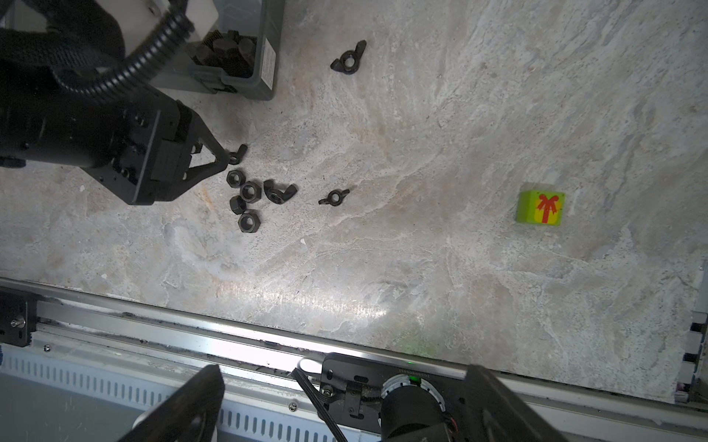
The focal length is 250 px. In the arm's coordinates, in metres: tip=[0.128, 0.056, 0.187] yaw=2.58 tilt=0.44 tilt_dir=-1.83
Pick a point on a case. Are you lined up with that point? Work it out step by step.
Case: at (267, 69)
Spot straight below the gripper: (368, 274)
Gap right in the picture ≈ -0.104 m
Gap up in the picture ≈ 0.199 m
Picture right, in the arm's axes = (cos(yaw), sin(yaw)) = (cos(2.58), sin(2.58)) = (-0.846, 0.533)
Picture up, in the arm's axes = (-sin(yaw), cos(yaw)) = (-0.533, -0.846)
Move = gap right × picture right + gap up × picture up = -0.104 × (-0.846, 0.533) + 0.199 × (-0.533, -0.846) = (-0.018, -0.224) m
Goal = tip + move = (0.128, 0.056) + (-0.018, -0.224) = (0.110, -0.168) m
Distance to move = √((-0.018)² + (-0.224)²) = 0.225 m
Lined up (within 0.02 m)? 0.225 ≥ 0.02, so no
